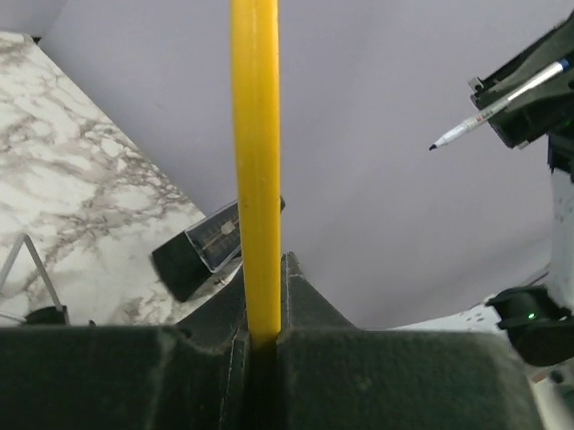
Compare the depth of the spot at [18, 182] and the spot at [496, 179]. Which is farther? the spot at [496, 179]
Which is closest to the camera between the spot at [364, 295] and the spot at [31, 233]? the spot at [31, 233]
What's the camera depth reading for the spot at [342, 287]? approximately 86.7 centimeters
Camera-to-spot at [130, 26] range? approximately 75.9 centimeters
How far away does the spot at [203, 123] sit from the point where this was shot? approximately 79.7 centimeters
